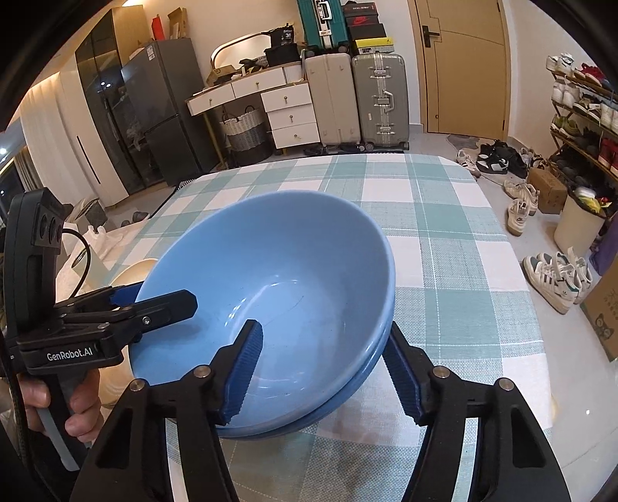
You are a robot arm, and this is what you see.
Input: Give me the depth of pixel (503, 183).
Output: 1233 millimeters
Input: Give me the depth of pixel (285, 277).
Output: 200 millimeters
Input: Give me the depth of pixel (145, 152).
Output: 1983 millimeters
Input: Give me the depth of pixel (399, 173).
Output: 429 millimeters
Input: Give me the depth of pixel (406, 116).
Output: 1511 millimeters
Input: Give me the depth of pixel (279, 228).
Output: 192 millimeters
